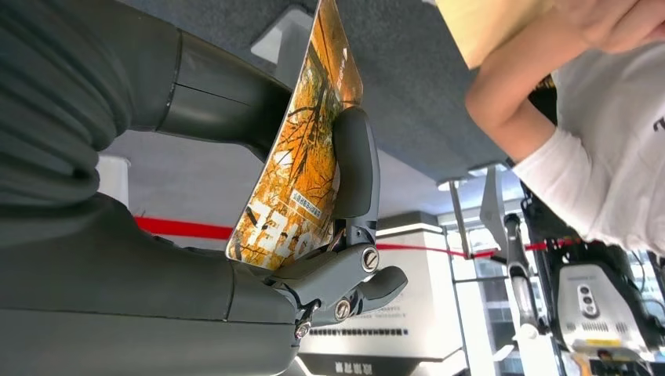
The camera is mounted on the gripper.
Is the spot at pixel x=552, y=245 less than 91 cm away from where the picture was taken?
no
Of the spot at pixel x=428, y=95 and the spot at pixel x=255, y=168, which one is farther from the camera?
the spot at pixel x=255, y=168
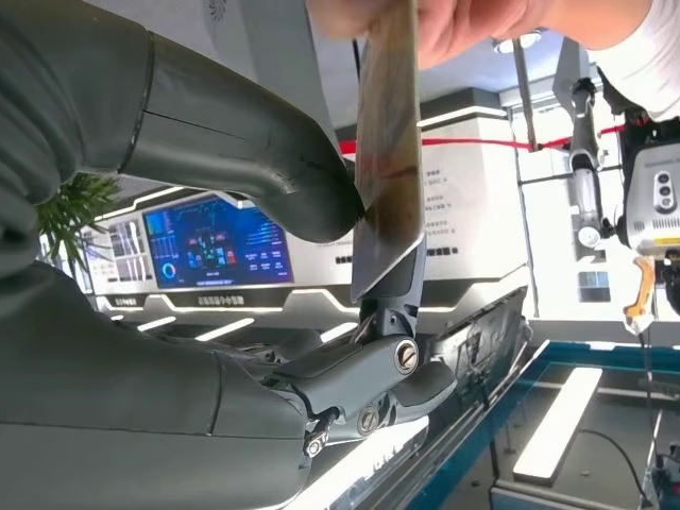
Is the spot at pixel x=506, y=173 less than 240 cm away from where the picture was taken?
no
Of the spot at pixel x=444, y=262 and the spot at pixel x=655, y=266, which one is farther from the camera?
the spot at pixel x=444, y=262
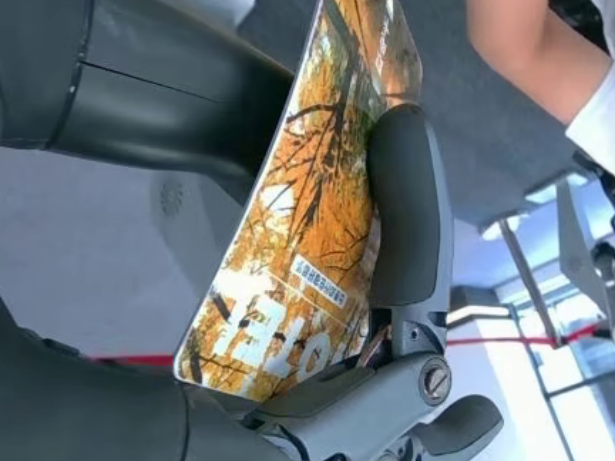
Is the spot at pixel x=417, y=6 less than 300 cm away from where the picture was taken?
yes
Of the spot at pixel x=516, y=451 and the spot at pixel x=520, y=315, which one is farther from the camera?
the spot at pixel x=520, y=315
